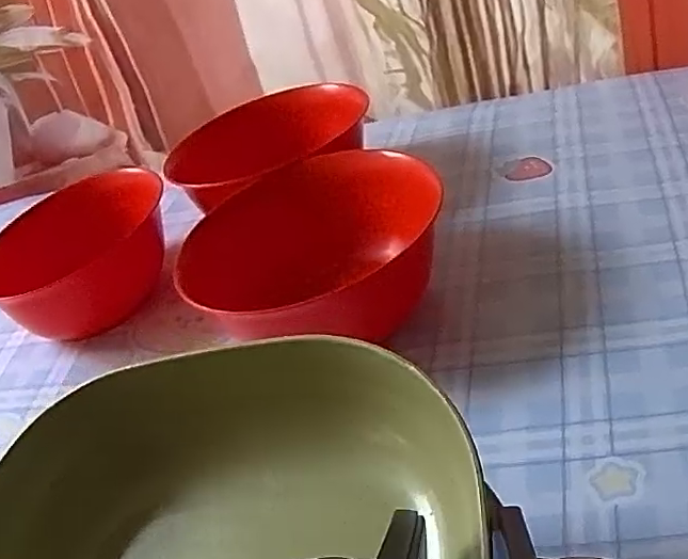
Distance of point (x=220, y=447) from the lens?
Approx. 19.7 centimetres
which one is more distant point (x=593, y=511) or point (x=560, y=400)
Point (x=560, y=400)
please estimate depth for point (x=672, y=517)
Approx. 22.6 centimetres
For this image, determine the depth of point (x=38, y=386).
Approx. 39.6 centimetres
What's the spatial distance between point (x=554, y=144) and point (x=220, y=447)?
Approx. 30.4 centimetres
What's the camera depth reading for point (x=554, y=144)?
Approx. 43.5 centimetres
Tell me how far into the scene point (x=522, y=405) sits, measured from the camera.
Approx. 28.5 centimetres
